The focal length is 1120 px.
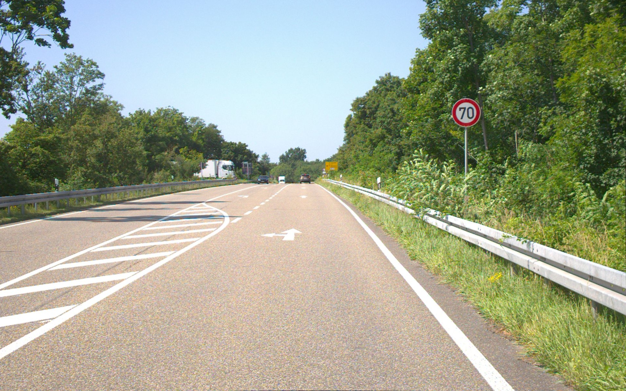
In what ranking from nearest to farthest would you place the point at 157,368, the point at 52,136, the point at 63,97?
the point at 157,368
the point at 52,136
the point at 63,97

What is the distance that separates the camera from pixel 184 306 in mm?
12554

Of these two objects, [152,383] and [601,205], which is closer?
[152,383]

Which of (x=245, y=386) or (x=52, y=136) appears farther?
(x=52, y=136)

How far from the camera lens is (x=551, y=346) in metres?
8.66

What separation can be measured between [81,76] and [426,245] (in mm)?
60032

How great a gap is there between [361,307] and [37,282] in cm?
516

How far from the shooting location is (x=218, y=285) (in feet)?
48.9

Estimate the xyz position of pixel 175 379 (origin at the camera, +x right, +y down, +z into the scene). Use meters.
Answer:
(-0.99, 1.37, 8.24)

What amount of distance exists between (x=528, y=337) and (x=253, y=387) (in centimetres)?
289

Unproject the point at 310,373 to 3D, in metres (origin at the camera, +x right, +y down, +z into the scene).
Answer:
(0.00, 1.38, 8.49)

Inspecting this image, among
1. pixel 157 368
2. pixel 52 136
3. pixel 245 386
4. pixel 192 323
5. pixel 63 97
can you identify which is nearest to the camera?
pixel 245 386

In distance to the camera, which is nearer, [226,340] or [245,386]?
[245,386]

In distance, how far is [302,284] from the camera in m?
15.1

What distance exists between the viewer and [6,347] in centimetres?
970

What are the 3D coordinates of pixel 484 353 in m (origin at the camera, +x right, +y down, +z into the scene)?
(1.46, 1.35, 9.39)

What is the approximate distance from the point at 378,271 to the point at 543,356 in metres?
8.55

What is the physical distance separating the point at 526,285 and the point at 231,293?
13.3 feet

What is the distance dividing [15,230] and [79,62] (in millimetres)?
50327

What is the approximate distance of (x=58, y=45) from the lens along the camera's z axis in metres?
52.5

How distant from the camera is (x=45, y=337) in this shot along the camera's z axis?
10.2 meters

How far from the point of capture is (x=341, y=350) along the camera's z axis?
378 inches

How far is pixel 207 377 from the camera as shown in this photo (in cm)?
838
